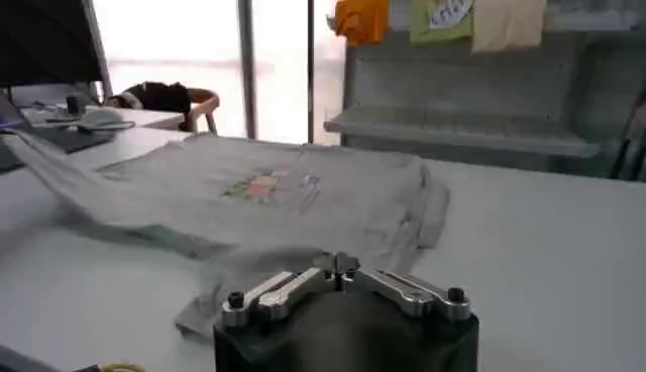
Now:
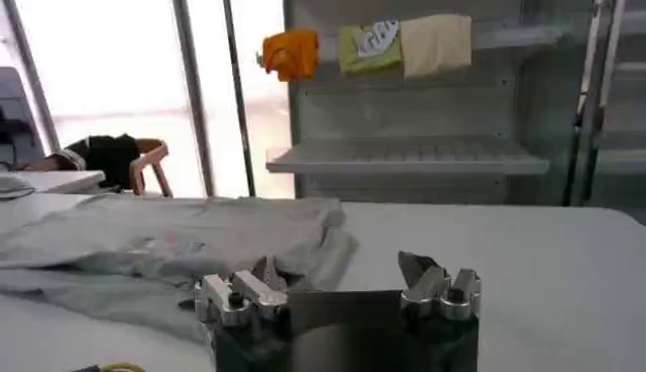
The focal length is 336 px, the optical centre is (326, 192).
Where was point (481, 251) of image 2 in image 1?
[556, 205]
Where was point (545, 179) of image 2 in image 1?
[590, 164]
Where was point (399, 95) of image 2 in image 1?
[454, 69]
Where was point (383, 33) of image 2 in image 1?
[456, 7]
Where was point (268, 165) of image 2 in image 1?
[328, 124]
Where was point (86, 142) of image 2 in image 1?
[143, 87]
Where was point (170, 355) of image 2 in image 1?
[339, 245]
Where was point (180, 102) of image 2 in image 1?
[233, 55]
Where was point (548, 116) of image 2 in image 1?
[604, 104]
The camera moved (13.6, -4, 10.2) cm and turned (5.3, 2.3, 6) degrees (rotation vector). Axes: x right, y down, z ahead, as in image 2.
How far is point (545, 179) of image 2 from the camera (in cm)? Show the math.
Match in image 1: (590, 164)
Lens distortion: small
With the camera's turn undone = (590, 164) rotated by (-5.3, -2.3, -6) degrees = (565, 170)
Parallax in x = 565 - 545 = 20 px
Pixels from centre = 565 - 326 = 239 px
Depth = (focal length · move right - pixels from centre · move ahead) / parallax = (336 · 13.6 - 239 · 10.2) / 20 = (4569.6 - 2437.8) / 20 = 2131.8 / 20 = 106.6 cm
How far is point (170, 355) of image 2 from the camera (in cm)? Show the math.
Match in image 1: (339, 245)
Lens distortion: small
With the camera's turn undone = (339, 245) rotated by (-5.3, -2.3, -6) degrees = (333, 276)
Parallax in x = 333 - 170 = 163 px
Pixels from centre = 333 - 326 = 7 px
Depth = (focal length · move right - pixels from centre · move ahead) / parallax = (336 · 13.6 - 7 · 10.2) / 163 = (4569.6 - 71.4) / 163 = 4498.2 / 163 = 27.6 cm
